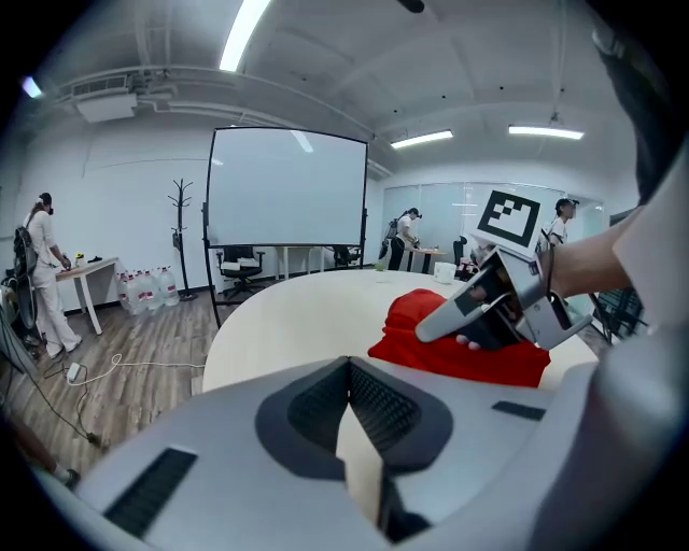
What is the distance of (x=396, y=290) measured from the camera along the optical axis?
0.562 metres

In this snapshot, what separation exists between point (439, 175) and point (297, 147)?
367.7 centimetres

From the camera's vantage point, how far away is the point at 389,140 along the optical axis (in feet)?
10.900

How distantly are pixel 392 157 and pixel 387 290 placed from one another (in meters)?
4.963

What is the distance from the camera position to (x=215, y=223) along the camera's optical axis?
36.61 inches

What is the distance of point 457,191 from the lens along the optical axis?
294.3cm

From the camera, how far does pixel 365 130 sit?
298.3 cm

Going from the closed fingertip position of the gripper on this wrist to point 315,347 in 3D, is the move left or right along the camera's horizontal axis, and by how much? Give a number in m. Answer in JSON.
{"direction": "left", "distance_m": 0.055}

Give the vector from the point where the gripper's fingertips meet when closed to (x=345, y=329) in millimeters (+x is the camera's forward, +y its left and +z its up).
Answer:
(198, 8, -50)

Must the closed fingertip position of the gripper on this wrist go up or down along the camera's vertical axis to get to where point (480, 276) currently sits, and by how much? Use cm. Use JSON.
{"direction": "up", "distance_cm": 5.5}

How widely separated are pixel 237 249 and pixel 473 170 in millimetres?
4775

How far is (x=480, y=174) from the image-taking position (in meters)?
2.492

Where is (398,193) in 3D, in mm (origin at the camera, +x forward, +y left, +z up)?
(4014, -1473, 2302)

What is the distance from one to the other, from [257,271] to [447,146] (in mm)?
4735

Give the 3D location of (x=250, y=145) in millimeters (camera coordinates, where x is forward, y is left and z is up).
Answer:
(854, 662, 925)

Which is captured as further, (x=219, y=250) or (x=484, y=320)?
(x=219, y=250)

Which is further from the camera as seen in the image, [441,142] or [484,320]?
[441,142]

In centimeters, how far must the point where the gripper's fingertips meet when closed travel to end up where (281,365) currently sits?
15.4

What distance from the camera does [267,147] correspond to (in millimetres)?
902

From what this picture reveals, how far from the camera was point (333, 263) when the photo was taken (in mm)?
3970

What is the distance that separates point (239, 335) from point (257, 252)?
87.61 inches

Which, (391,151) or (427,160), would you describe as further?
(391,151)

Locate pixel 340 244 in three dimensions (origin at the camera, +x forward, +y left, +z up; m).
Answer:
(1.303, 0.033, 0.265)

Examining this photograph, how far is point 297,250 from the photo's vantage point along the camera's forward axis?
3265 mm

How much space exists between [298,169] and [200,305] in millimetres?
2129

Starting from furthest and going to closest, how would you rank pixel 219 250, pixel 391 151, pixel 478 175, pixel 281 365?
1. pixel 391 151
2. pixel 478 175
3. pixel 219 250
4. pixel 281 365

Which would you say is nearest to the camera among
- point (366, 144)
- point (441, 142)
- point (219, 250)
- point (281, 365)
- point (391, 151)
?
point (281, 365)
